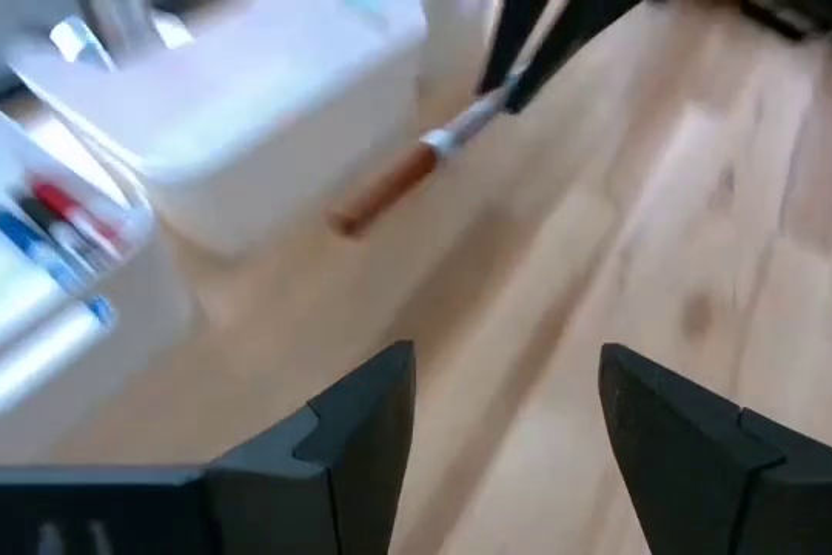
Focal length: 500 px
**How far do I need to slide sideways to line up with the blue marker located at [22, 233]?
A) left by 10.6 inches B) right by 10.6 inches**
A

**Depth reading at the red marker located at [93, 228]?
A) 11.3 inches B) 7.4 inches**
A

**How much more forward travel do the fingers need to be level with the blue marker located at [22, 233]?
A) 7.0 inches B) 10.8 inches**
A

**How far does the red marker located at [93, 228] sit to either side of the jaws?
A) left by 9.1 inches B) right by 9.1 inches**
A

